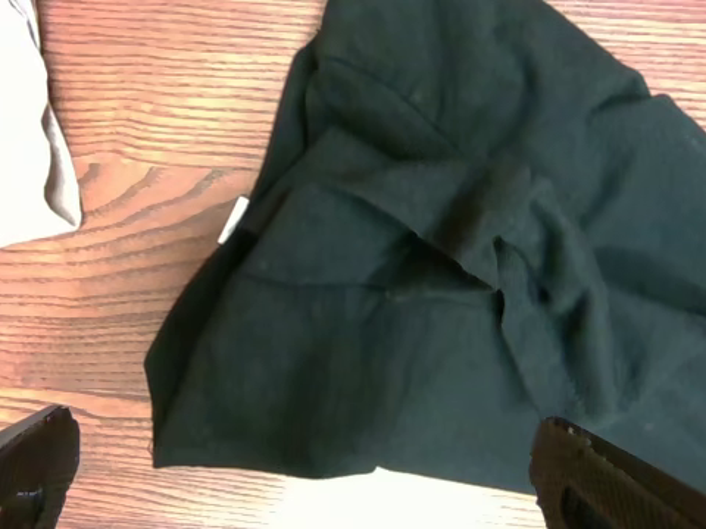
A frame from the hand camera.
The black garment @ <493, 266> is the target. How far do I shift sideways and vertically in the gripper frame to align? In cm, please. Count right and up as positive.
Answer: [8.8, -2.7]
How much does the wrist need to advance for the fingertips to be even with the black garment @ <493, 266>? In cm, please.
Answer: 13.0
